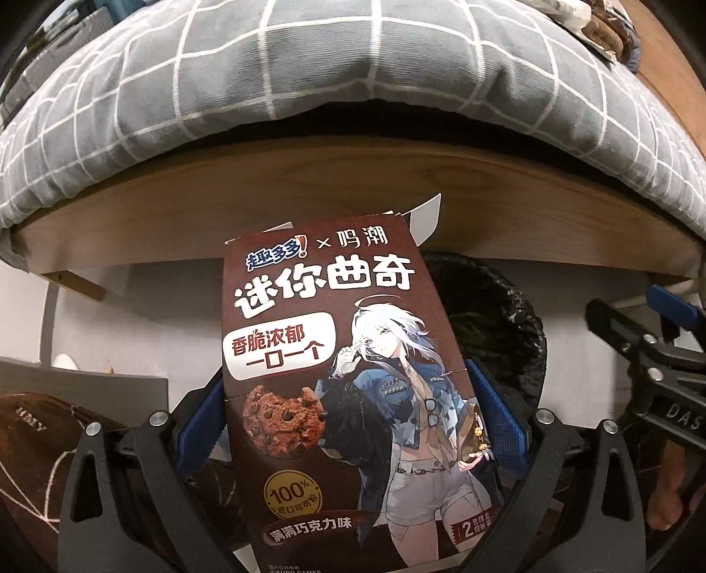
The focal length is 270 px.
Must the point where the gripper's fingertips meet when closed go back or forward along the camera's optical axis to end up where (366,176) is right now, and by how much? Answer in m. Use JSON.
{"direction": "forward", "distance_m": 0.085}

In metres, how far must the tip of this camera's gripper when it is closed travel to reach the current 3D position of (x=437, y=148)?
0.17

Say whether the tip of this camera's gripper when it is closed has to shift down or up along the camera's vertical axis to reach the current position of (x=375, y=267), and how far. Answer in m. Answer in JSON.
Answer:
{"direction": "up", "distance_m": 0.044}

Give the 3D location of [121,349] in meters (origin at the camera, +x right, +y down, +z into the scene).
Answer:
(-0.613, 0.160, 0.520)

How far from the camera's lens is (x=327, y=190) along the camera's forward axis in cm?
23.2

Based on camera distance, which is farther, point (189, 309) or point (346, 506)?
point (189, 309)

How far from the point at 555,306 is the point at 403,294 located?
2.237 feet

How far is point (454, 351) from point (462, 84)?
0.14 m

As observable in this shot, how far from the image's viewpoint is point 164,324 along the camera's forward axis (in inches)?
21.28

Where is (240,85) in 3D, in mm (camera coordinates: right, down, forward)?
(-60, -111, 107)

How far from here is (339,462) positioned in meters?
0.07

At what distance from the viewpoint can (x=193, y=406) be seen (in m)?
0.07

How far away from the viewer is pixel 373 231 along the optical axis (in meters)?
0.12

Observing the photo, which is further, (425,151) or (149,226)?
(149,226)

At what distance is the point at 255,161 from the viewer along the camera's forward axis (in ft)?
0.62

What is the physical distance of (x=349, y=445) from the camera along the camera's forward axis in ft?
0.25

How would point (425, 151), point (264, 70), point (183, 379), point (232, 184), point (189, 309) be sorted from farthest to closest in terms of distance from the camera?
point (189, 309) → point (183, 379) → point (232, 184) → point (425, 151) → point (264, 70)

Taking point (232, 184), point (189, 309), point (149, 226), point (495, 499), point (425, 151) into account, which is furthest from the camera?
point (189, 309)

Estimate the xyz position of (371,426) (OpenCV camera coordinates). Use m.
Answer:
(0.007, 0.044, 0.079)

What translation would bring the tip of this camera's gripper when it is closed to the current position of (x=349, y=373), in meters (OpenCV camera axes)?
(0.000, -0.007, -0.042)

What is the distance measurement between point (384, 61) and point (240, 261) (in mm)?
121

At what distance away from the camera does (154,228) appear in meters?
0.26

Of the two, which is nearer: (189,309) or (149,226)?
(149,226)

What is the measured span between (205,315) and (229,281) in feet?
1.70

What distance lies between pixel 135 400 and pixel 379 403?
2.352 ft

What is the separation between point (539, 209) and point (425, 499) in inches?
12.04

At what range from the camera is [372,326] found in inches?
3.80
